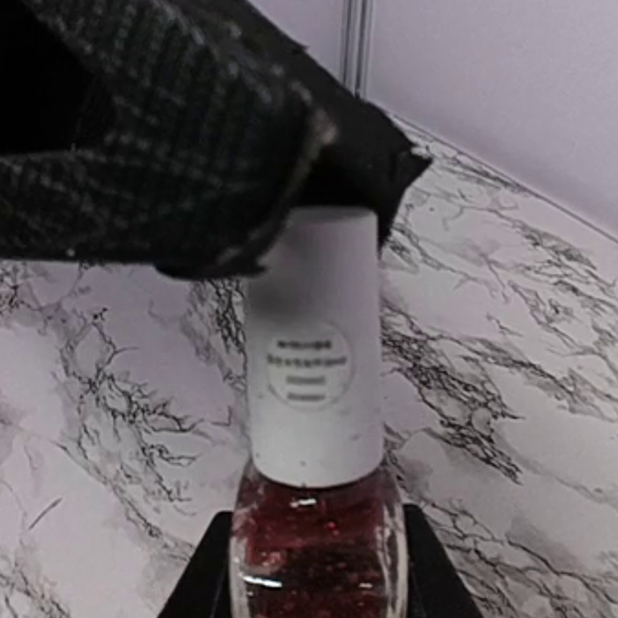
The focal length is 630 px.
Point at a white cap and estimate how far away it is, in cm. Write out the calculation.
Location: (313, 306)
Opposite edges: (248, 350), (380, 346)
Apparent size = sqrt((380 - 248)**2 + (350 - 346)**2) = 132 px
Physical size ~ 1.4 cm
Distance = focal length * physical size / apparent size = 630 * 1.4 / 132 = 6.7 cm
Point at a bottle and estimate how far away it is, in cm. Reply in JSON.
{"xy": [317, 542], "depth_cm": 6.4}
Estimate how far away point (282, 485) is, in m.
0.067
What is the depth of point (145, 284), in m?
0.525
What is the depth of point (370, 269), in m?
0.066
